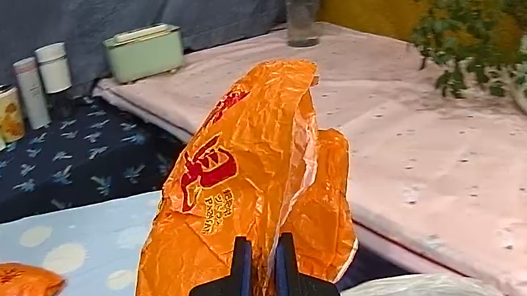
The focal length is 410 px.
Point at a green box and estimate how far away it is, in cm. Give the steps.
Pixel: (143, 51)
Edges: (108, 62), (182, 43)
Size in pixels = √((182 − 108)² + (62 − 43)²) = 76 px
Actual size ≈ 19.3 cm
Distance = focal length × actual size ÷ size in pixels = 410 × 19.3 ÷ 76 = 104.1 cm
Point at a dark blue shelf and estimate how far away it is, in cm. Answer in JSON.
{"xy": [50, 167], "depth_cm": 78.4}
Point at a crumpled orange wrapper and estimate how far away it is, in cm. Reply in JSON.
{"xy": [243, 187], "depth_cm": 14.9}
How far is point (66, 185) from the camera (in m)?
0.76
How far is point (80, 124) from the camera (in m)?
0.99
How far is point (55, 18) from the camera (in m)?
0.96
